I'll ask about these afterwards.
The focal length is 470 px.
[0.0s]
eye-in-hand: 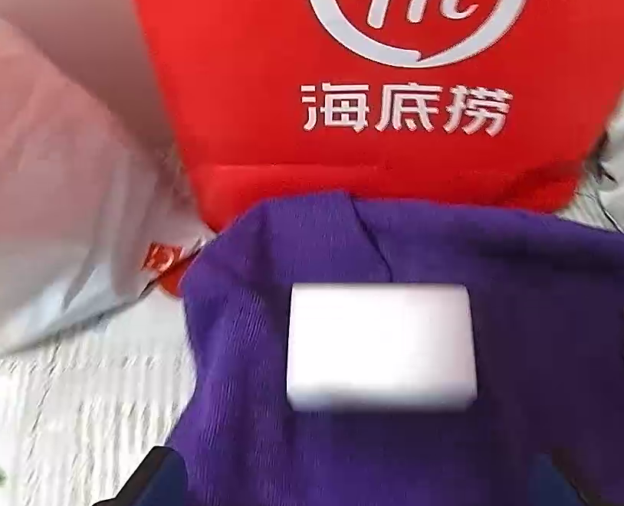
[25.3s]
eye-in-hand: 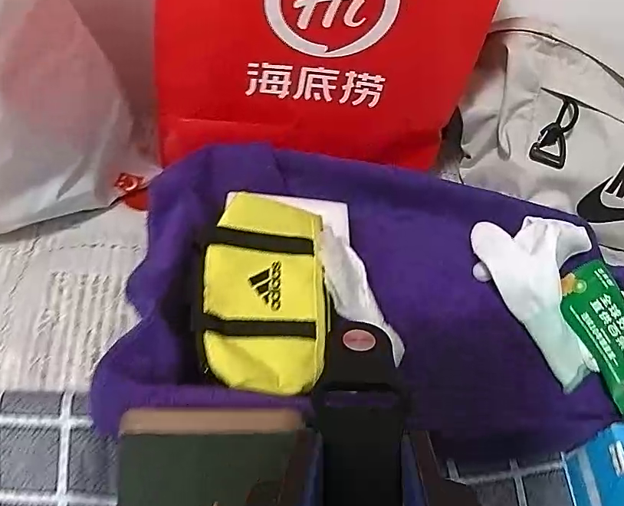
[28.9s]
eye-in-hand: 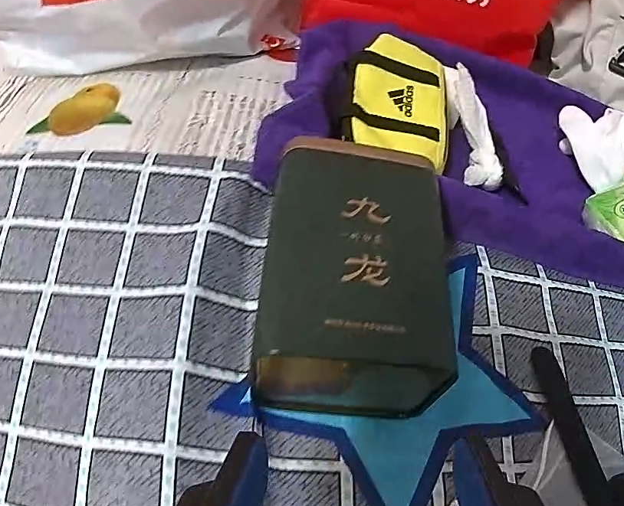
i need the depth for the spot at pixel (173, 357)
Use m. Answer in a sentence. Along the camera's viewing axis, the spot at pixel (173, 357) is 0.210 m out.
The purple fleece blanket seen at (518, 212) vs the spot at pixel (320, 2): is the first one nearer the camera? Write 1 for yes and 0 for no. 1
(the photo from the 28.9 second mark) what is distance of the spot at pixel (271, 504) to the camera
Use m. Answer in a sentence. The estimated depth of the spot at pixel (271, 504) from the camera is 0.181 m.
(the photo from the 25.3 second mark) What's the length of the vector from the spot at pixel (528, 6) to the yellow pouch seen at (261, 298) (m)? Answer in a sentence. The distance separating the spot at pixel (528, 6) and the yellow pouch seen at (261, 298) is roughly 0.408 m.
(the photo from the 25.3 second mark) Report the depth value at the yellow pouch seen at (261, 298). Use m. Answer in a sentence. The distance between the camera and the yellow pouch seen at (261, 298) comes out to 0.247 m.
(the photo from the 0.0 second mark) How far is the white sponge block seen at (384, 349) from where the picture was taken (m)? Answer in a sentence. From where the picture was taken, the white sponge block seen at (384, 349) is about 0.193 m away.
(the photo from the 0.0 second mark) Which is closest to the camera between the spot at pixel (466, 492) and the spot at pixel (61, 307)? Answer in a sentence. From the camera's viewpoint, the closer of the spot at pixel (466, 492) and the spot at pixel (61, 307) is the spot at pixel (466, 492).
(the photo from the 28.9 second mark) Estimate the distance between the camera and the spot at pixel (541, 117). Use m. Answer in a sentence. The range from the camera to the spot at pixel (541, 117) is 0.390 m.
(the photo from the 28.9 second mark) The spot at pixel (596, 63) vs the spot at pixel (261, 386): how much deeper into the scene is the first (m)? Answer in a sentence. The spot at pixel (596, 63) sits deeper in the scene than the spot at pixel (261, 386), by 0.191 m.
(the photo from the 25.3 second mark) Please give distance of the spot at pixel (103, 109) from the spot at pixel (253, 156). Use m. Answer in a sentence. The Euclidean distance from the spot at pixel (103, 109) to the spot at pixel (253, 156) measures 0.116 m.
